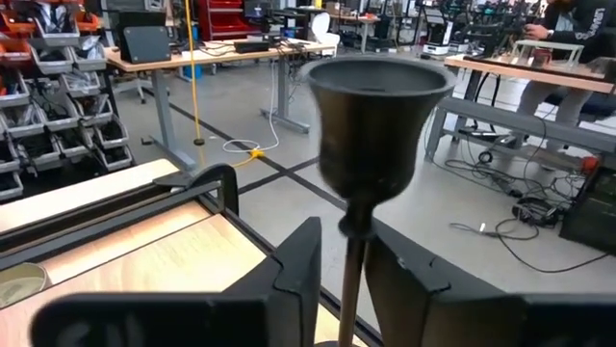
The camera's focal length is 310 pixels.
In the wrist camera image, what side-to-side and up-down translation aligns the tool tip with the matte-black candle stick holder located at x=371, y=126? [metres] Right by 0.003 m and up by 0.042 m.
